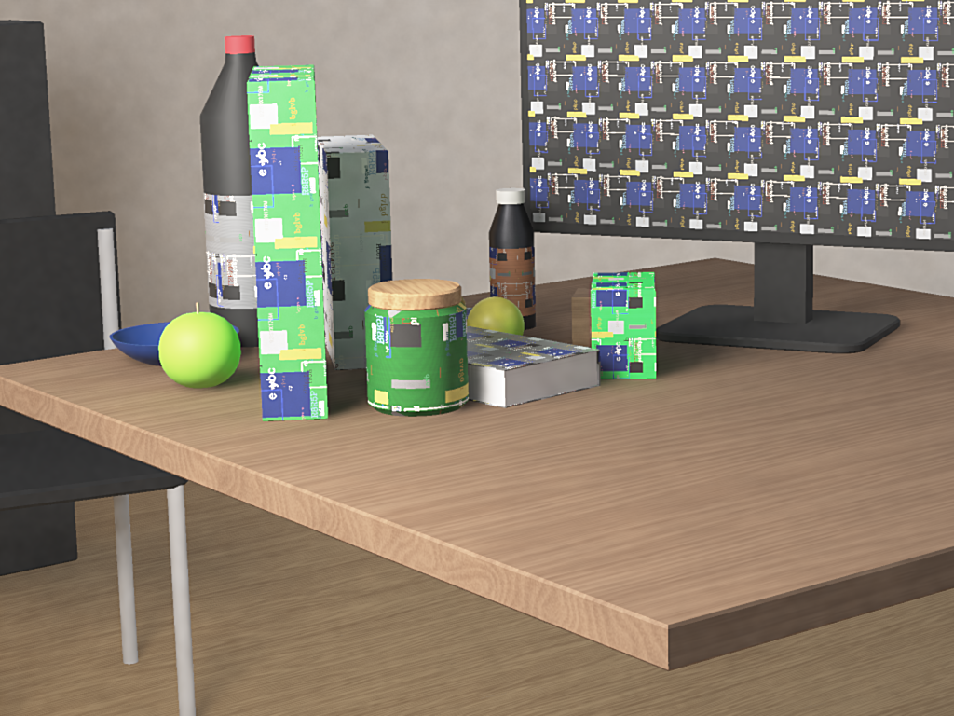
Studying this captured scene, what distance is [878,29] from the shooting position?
2.123 metres

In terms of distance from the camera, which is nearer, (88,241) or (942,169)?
(942,169)

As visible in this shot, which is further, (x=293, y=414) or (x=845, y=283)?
(x=845, y=283)

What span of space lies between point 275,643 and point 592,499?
8.678 feet

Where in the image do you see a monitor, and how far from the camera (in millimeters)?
(744, 141), 2205 millimeters

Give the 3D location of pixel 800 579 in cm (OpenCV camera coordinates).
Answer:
(21.0, 14.4, 142.2)

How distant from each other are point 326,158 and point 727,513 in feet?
2.159

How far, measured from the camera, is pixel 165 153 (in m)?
5.897

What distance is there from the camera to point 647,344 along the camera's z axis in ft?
6.643

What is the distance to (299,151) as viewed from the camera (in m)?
1.856

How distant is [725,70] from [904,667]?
6.681 feet

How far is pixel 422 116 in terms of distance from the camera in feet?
18.388

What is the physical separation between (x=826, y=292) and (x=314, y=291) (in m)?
0.784

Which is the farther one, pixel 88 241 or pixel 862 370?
pixel 88 241

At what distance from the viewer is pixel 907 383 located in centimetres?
198.5

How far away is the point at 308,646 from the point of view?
4170 mm

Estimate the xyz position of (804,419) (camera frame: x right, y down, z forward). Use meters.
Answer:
(0.278, 0.052, 1.860)

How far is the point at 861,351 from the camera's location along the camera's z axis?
2.129 m
